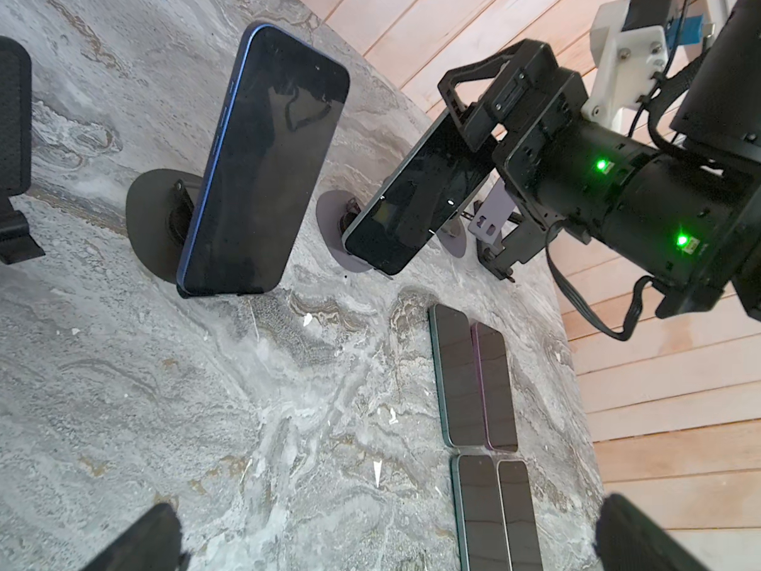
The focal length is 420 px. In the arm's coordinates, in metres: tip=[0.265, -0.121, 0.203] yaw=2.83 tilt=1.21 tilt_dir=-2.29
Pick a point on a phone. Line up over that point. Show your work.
Phone: at (410, 204)
Spot straight below the gripper: (107, 545)
Error right in the picture ≈ 0.116 m
Error up in the picture ≈ 0.216 m
Picture right, in the arm's axes = (cos(yaw), sin(yaw)) = (cos(2.83), sin(2.83)) = (-0.952, 0.307)
Picture up, in the arm's axes = (-sin(yaw), cos(yaw)) = (-0.307, -0.952)
Move = error right × picture right + error up × picture up = 0.116 × (-0.952, 0.307) + 0.216 × (-0.307, -0.952) = (-0.177, -0.170) m
New position = tip + move = (0.265, -0.121) + (-0.177, -0.170) = (0.088, -0.291) m
Distance to move = √((-0.177)² + (-0.170)²) = 0.245 m
Lined up already (within 0.02 m)? 0.245 ≥ 0.02, so no
